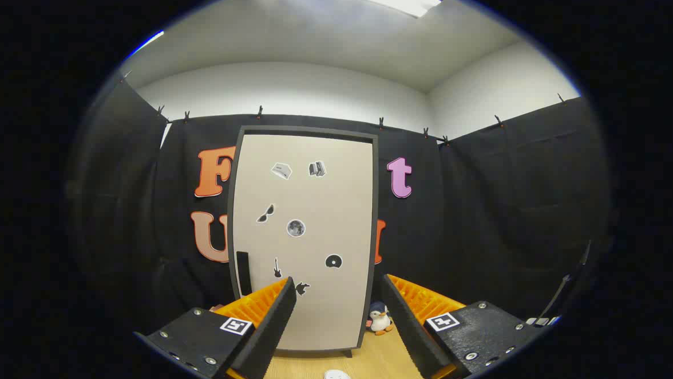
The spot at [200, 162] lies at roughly 93 centimeters from the camera.
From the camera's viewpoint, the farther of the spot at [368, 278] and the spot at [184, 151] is the spot at [184, 151].
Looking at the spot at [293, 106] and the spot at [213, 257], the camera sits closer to the spot at [213, 257].
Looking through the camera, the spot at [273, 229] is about 44 centimeters away.
